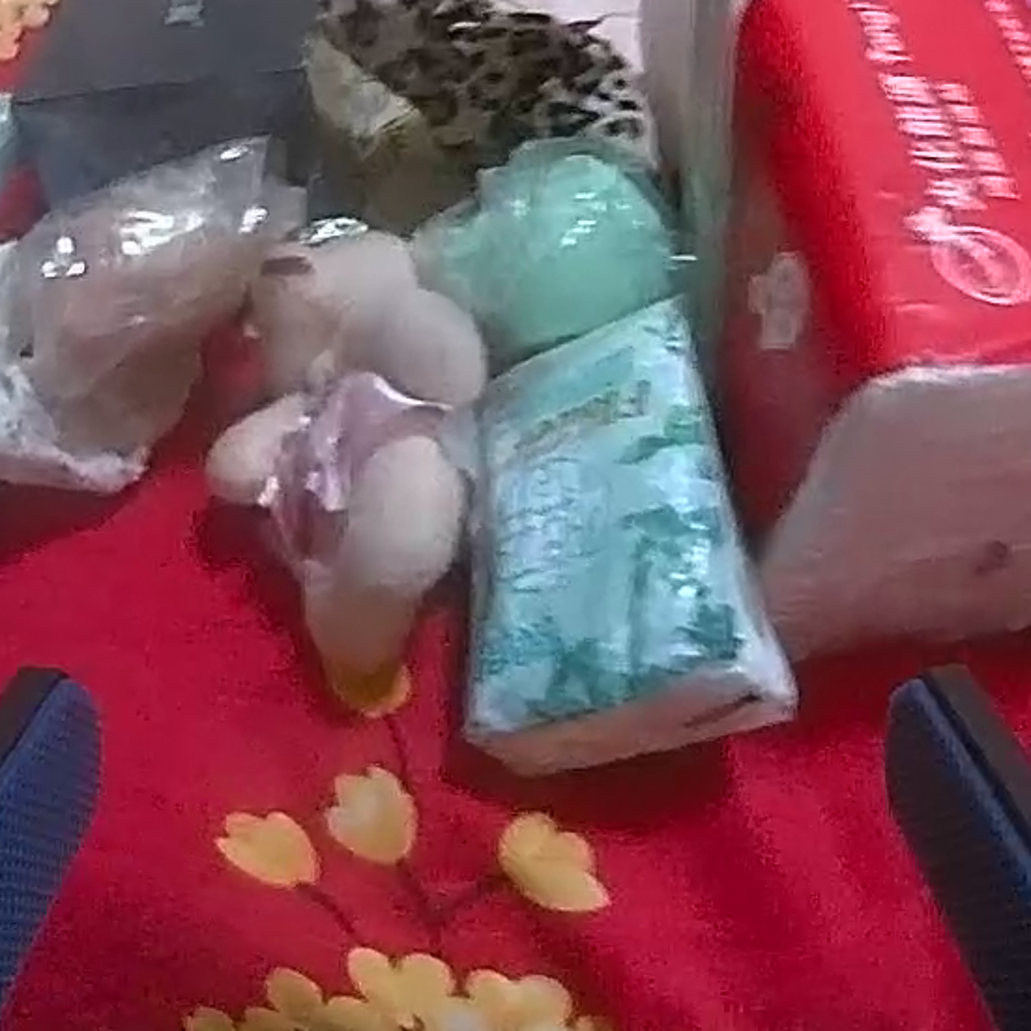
relative to the camera, is the large red tissue pack farther or closer than the leopard-print cloth at pixel (481, 64)?
Answer: closer
Going by the photo, to move the large red tissue pack to where the leopard-print cloth at pixel (481, 64) is, would you go right or left?
Answer: left
Hey, in this wrist-cam shot, is the leopard-print cloth at pixel (481, 64) down or up from the beige plush rabbit?
Answer: up
Which horizontal direction does the dark box at pixel (182, 45) take toward the large red tissue pack in this image, right or left?
Answer: right
If the dark box at pixel (182, 45) were picked up and set down at the beige plush rabbit, which way would it have moved across the image: left or right?
Answer: right
